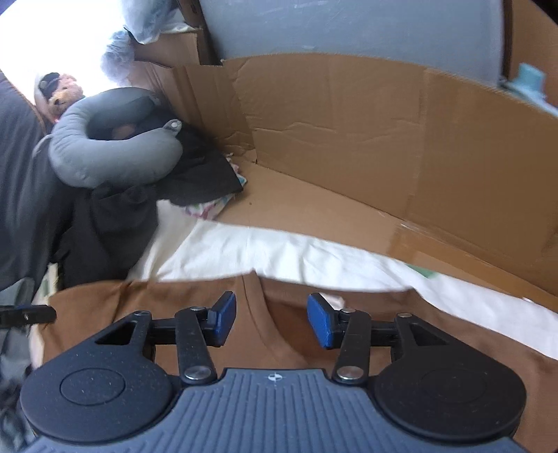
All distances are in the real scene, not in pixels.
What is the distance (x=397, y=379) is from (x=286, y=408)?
0.090 feet

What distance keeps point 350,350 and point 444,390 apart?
0.03 m

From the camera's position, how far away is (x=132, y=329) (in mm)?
77

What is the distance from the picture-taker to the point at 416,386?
0.05 m

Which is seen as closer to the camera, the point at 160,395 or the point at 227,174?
the point at 160,395

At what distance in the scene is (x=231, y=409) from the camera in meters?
0.04

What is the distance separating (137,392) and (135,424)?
0.033 feet

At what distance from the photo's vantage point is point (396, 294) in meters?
0.25

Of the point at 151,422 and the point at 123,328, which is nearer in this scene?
the point at 151,422

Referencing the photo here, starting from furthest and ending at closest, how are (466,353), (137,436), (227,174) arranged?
1. (227,174)
2. (466,353)
3. (137,436)

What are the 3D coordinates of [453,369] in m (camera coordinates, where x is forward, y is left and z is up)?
(0.050, -0.046, -0.034)

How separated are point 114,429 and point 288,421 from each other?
1.42 inches

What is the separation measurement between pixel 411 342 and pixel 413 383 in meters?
0.02

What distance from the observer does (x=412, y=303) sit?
24.2 cm

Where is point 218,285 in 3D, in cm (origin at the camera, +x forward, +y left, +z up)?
(28.5, 7.1, -5.2)

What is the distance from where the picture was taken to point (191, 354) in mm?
63

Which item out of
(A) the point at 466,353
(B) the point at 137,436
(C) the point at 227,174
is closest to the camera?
(B) the point at 137,436

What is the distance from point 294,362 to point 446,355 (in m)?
0.19

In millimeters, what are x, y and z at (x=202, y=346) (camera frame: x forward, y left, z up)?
(67, 23, -31)

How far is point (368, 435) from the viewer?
0.04 metres

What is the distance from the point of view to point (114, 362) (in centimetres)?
5.2

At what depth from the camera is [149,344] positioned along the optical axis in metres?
0.07

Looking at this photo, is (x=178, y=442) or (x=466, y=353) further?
(x=466, y=353)
